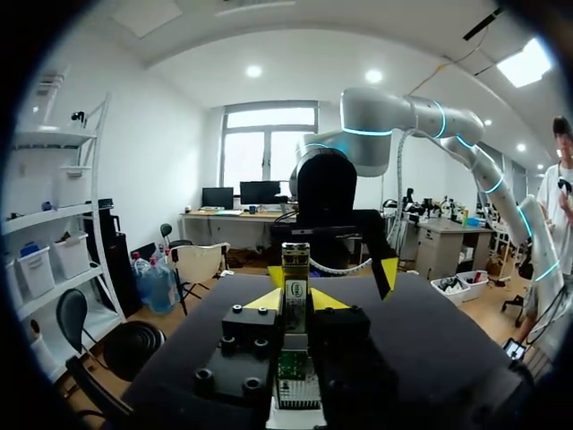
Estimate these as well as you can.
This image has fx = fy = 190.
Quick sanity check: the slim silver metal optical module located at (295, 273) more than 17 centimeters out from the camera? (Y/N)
N

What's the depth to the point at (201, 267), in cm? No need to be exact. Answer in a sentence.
The camera sees the point at (201, 267) at a depth of 122 centimeters.

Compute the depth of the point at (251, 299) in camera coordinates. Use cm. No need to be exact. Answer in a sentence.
In this image, the depth of the point at (251, 299) is roughly 45 centimeters.

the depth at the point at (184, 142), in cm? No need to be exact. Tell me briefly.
The depth at the point at (184, 142) is 240 centimeters.

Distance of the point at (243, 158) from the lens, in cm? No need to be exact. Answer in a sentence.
The range from the camera to the point at (243, 158) is 310 centimeters.

